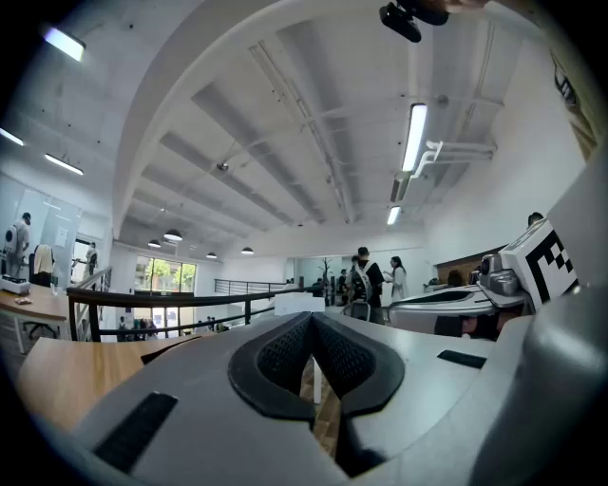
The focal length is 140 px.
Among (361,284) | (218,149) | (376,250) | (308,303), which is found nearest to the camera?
(308,303)

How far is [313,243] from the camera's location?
638.5cm

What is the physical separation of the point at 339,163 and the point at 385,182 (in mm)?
1483

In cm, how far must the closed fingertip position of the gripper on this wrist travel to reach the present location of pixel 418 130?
238.8

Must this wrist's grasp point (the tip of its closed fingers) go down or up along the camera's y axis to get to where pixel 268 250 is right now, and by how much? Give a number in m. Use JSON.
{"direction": "down", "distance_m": 0.362}

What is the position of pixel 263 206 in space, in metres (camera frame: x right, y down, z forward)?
(-1.598, -1.267, 4.954)

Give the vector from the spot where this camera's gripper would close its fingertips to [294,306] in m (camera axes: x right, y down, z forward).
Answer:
(-0.170, 0.676, 1.436)

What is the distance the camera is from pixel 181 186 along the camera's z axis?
136.66 inches

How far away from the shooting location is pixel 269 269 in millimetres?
6875

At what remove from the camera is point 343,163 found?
278.2 cm

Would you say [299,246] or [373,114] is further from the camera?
[299,246]

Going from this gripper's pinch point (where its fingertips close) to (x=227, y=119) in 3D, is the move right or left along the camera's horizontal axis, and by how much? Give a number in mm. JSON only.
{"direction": "left", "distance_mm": 1423}

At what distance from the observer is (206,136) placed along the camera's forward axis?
221.2 cm

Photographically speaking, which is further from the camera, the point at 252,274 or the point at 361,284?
the point at 252,274

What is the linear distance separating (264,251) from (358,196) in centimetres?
508.9

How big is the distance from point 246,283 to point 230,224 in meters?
3.137

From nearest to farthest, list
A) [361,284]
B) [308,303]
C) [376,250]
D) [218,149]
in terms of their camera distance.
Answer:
[308,303] → [361,284] → [218,149] → [376,250]

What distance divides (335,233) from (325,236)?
19.09 inches

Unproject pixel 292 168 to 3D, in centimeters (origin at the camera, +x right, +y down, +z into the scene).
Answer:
(-39.9, -180.6, 330.9)

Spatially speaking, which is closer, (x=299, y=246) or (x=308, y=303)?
(x=308, y=303)

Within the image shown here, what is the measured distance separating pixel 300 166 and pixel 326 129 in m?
1.309

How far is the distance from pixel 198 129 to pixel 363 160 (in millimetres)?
3496

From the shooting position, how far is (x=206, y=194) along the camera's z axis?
4112 millimetres

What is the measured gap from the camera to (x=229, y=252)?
7519mm

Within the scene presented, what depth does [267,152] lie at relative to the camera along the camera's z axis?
2778mm

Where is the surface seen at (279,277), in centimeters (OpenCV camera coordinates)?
(-135.6, 170.7, 666.4)

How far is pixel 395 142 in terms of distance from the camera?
84.60 inches
